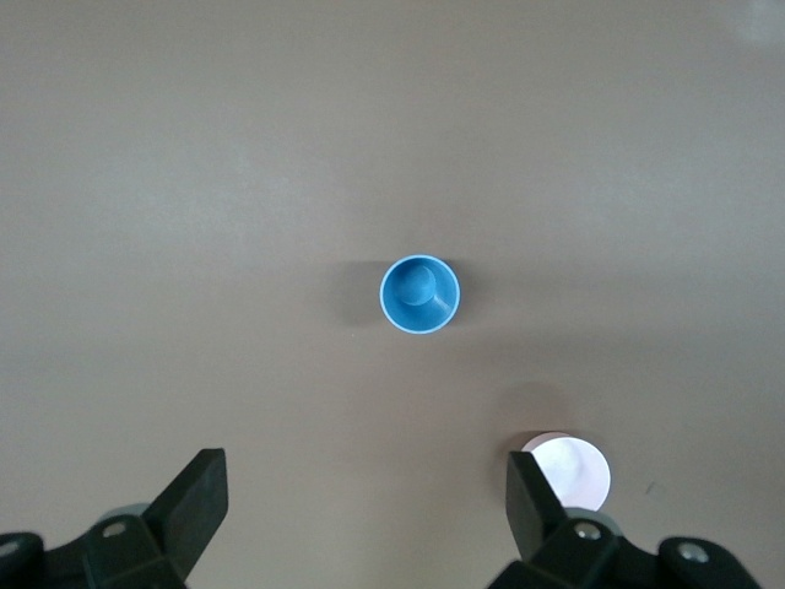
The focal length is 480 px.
* **jaw tip to the cup at pixel [418, 291] distance:** 17 inches.
